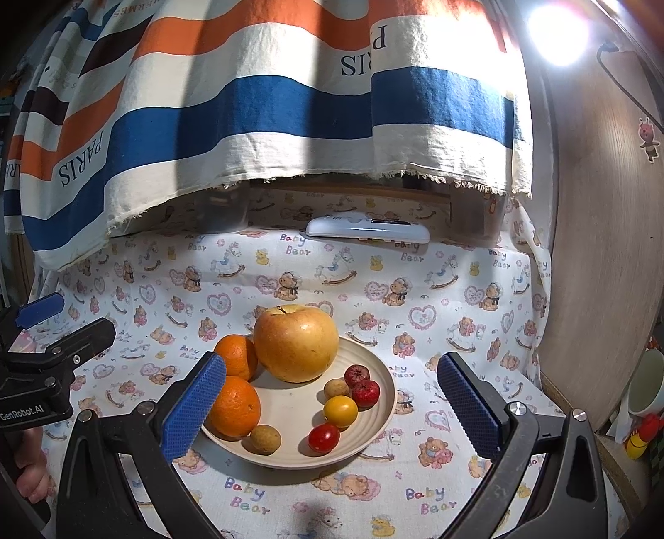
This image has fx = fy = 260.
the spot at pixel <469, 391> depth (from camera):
3.0 inches.
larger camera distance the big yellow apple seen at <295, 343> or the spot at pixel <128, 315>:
The spot at pixel <128, 315>.
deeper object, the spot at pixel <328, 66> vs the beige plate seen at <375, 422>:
The spot at pixel <328, 66>.
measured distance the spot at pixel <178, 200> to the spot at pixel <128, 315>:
8.7 inches.
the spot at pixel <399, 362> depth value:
11.6 inches.
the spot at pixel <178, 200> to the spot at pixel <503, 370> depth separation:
3.9 inches.
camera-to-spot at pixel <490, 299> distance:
11.1 inches.
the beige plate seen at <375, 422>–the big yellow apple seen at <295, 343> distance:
3.9 inches.
